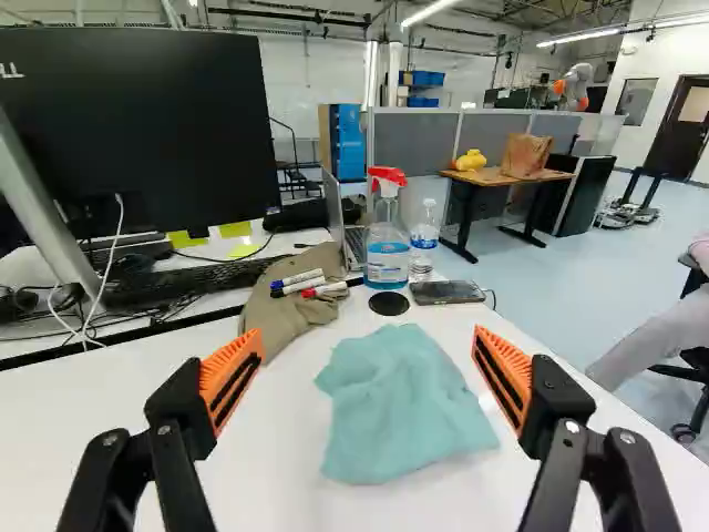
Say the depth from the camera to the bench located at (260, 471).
300 mm.

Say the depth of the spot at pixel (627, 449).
92 mm.

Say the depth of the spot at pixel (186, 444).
102 mm.

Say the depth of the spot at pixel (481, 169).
2460 mm.

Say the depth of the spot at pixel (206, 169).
564 mm.

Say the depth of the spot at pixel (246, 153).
587 mm.

